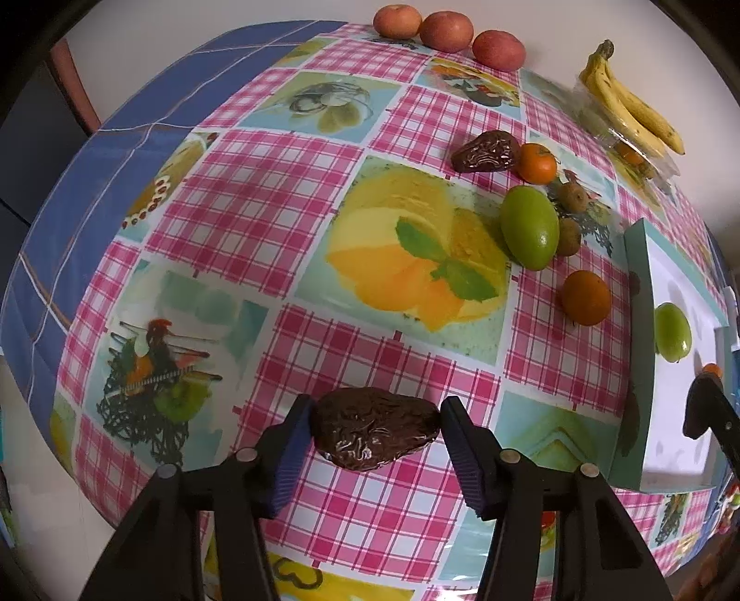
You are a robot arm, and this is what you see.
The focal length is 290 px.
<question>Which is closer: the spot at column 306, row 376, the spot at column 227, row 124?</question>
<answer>The spot at column 306, row 376</answer>
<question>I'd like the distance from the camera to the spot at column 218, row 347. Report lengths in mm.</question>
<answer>~135mm</answer>
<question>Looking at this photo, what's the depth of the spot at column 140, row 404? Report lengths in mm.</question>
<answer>~120mm</answer>
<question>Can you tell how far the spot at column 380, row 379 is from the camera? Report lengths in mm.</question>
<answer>~138mm</answer>
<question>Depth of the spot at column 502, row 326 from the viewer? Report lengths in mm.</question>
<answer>~150mm</answer>
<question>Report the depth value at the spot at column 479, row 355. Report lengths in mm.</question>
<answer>~145mm</answer>
